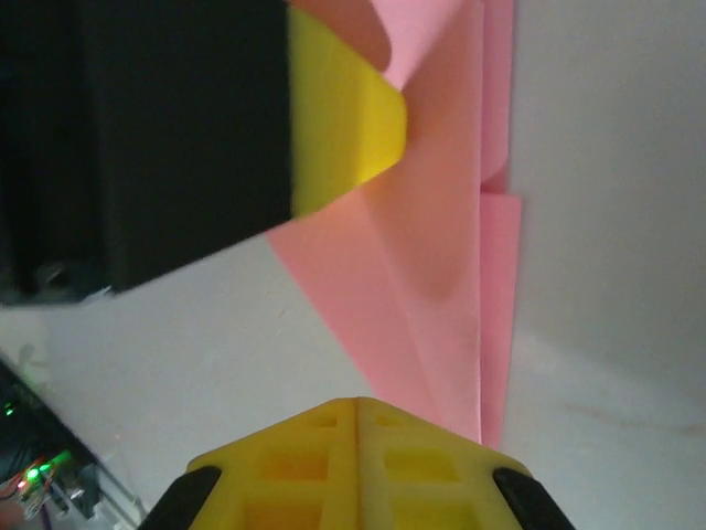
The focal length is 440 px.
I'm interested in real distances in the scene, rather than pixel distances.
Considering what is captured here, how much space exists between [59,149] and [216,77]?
0.084 ft

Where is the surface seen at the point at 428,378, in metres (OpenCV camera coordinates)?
(0.023, 0.034, 0.131)

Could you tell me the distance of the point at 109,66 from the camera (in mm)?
61

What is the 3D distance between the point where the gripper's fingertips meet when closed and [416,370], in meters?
0.043

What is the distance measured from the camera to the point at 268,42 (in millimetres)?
70

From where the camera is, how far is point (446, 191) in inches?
4.38

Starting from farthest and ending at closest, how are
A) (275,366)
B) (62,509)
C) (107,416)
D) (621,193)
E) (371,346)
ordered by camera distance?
(62,509)
(107,416)
(275,366)
(371,346)
(621,193)

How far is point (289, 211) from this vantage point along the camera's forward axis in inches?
3.07

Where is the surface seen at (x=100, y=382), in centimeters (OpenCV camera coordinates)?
(-16.5, 7.7, 28.3)

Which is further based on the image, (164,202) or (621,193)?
(621,193)

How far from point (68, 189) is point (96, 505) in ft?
1.304

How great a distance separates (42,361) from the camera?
13.49 inches

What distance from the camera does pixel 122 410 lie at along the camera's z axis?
0.274 meters

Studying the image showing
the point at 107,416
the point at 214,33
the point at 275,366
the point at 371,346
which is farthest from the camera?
the point at 107,416

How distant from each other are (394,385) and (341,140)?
3.35 inches

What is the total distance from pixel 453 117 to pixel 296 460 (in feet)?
0.273

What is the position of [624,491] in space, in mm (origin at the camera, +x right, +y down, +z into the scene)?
(68, 56, 106)

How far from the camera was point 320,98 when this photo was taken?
77 millimetres

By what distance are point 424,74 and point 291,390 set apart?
0.401ft

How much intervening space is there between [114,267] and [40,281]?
1.1 centimetres

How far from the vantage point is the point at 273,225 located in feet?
0.254

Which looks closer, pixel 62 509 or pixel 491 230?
pixel 491 230

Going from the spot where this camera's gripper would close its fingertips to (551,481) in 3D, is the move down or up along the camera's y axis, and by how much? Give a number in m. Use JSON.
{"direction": "down", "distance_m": 0.025}

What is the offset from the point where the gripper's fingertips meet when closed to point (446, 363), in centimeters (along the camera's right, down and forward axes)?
(2.6, -0.5, 3.2)

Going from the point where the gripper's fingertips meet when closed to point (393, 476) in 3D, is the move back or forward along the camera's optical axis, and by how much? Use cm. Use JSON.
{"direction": "back", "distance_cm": 2.3}

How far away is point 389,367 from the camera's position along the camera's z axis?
0.453 ft
